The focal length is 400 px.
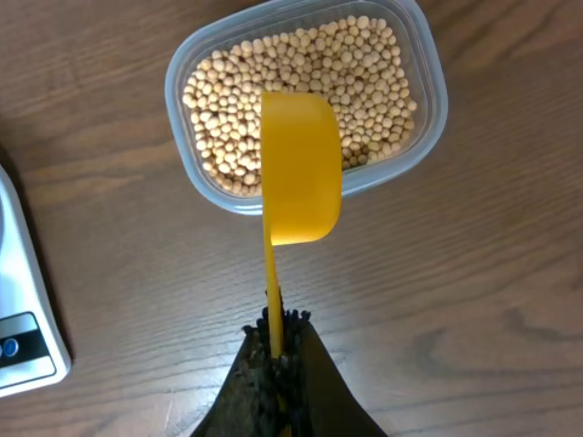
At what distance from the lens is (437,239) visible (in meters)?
0.307

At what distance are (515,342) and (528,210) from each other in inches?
3.99

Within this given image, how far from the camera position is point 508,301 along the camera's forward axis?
30.8 cm

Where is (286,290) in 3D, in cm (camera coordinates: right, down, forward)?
(-0.5, 5.6, 30.9)

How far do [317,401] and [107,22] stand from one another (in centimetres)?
33.8

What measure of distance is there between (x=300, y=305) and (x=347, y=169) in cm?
11.7

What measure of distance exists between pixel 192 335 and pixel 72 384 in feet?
0.362

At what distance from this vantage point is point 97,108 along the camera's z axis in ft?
0.999

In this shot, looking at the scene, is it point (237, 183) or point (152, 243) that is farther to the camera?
point (152, 243)

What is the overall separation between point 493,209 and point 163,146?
0.258 metres

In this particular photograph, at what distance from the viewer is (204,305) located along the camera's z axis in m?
0.310

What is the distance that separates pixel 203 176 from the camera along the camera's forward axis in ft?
0.774

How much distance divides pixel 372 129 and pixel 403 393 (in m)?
0.205

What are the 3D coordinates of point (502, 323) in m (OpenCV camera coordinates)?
(0.160, 0.080, 0.309)

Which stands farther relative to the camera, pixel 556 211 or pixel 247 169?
pixel 556 211

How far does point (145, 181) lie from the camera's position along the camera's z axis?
306mm

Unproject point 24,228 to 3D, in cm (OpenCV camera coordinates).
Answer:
(-21.0, 0.8, 29.6)

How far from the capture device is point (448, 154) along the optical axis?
304 millimetres

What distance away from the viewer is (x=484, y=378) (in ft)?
1.018

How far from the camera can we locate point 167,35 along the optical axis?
30.2 cm

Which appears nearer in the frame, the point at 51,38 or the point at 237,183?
the point at 237,183
